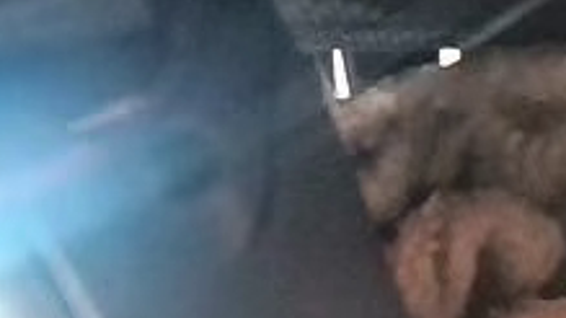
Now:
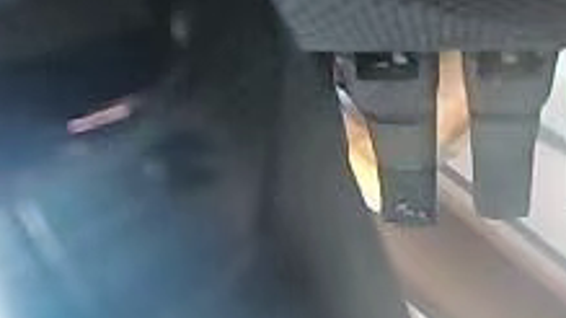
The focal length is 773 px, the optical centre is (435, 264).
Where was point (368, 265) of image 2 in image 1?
moved
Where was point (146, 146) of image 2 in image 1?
moved
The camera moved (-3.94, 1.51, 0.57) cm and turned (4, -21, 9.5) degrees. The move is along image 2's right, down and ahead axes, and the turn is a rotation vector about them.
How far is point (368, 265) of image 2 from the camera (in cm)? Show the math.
In image 1: it moved, so can't triangulate
Depth by eye ≈ 6.7 cm
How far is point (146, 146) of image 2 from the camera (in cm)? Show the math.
In image 1: it moved, so can't triangulate
Depth by eye ≈ 5.1 cm
